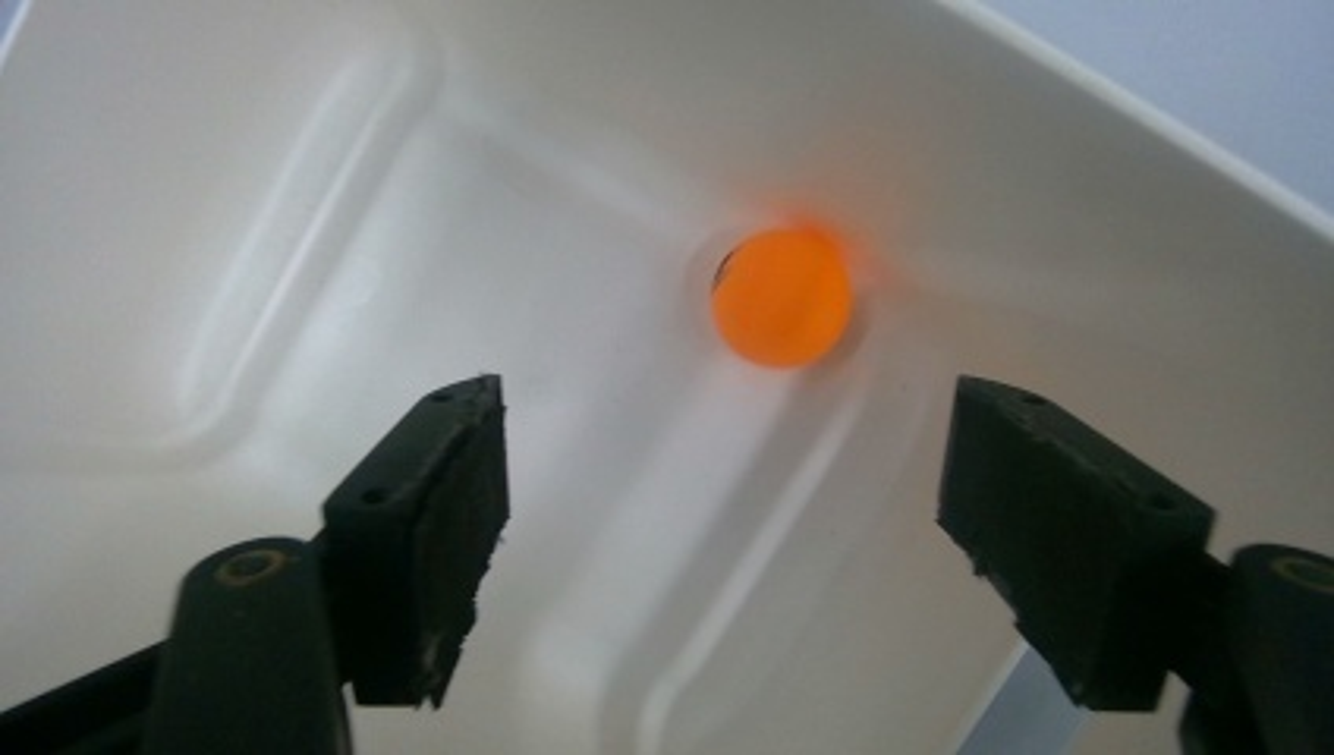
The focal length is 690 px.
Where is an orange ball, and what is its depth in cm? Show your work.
Location: (781, 297)
Opposite edges: (712, 298), (851, 298)
Size in the image = 851 - 712 = 139 px
Physical size ≈ 4.1 cm
Depth = focal length × physical size / size in the image = 690 × 4.1 / 139 = 20.4 cm
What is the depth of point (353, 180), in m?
0.233
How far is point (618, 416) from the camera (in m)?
0.232
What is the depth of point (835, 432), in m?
0.225
